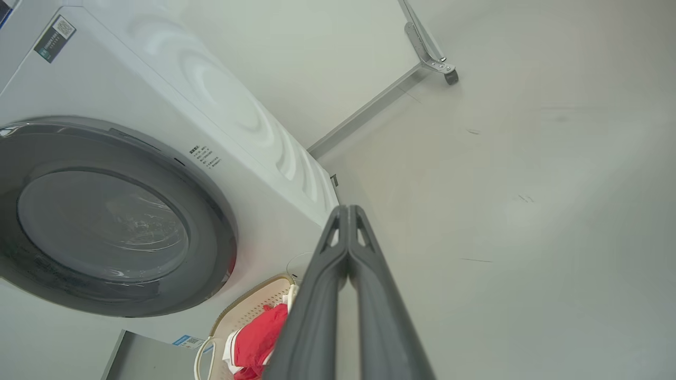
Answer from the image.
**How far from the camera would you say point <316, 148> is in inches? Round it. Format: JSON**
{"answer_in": 46}

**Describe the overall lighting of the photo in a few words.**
Bright, fairly even indoor lighting

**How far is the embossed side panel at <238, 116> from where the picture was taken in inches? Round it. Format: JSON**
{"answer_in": 24}

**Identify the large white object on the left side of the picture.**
It is a front-loading washing machine with a dark round door.

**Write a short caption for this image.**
Gripper near a washer and laundry basket

